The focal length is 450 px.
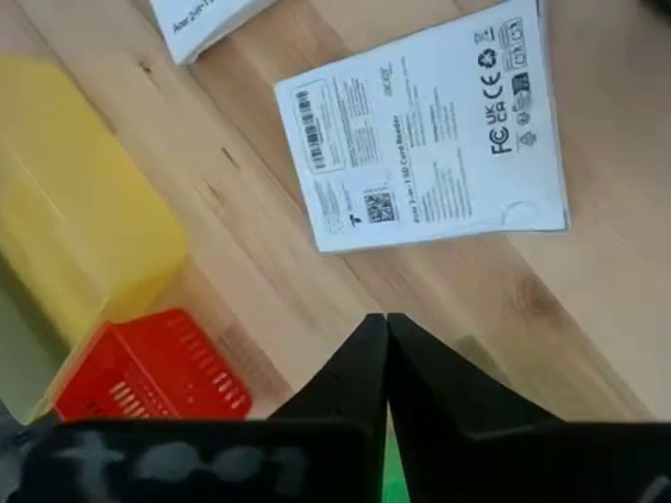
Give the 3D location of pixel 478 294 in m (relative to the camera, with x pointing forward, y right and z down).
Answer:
(0.213, 0.068, 0.020)

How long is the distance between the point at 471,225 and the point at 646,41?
8.7 centimetres

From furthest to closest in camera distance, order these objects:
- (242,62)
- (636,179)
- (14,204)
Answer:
(14,204) > (242,62) > (636,179)

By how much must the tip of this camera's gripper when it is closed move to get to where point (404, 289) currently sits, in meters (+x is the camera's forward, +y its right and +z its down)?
(0.123, 0.023, 0.000)

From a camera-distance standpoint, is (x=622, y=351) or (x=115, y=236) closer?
(x=622, y=351)

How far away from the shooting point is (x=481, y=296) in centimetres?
21.3

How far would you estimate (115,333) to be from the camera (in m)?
0.28

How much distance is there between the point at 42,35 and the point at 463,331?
1.096 ft

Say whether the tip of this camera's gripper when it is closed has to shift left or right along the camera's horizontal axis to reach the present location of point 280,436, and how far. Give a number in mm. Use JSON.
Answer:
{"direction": "left", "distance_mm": 17}

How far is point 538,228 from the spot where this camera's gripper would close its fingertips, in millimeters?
97

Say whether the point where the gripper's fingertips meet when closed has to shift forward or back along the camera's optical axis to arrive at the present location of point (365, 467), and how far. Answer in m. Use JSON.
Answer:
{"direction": "back", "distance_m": 0.072}

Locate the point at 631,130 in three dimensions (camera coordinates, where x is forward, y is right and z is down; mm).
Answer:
(162, 108, -44)

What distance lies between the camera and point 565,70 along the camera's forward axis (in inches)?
6.54

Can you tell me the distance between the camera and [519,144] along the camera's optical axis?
0.548 feet

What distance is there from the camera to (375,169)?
0.20 metres

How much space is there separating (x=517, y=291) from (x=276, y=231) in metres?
0.14

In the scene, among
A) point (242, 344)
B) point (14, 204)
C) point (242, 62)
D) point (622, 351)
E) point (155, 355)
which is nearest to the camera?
point (622, 351)

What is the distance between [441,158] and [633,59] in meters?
0.07

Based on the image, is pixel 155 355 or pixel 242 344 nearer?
pixel 155 355

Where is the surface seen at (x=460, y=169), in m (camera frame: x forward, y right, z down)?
(0.180, 0.050, -0.033)

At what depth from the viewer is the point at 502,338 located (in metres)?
0.21

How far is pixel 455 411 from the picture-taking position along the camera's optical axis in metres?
0.06

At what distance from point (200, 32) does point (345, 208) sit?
0.11 m

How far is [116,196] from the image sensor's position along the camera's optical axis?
280mm

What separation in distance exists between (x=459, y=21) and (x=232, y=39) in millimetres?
126

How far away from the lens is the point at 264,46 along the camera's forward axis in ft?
0.74
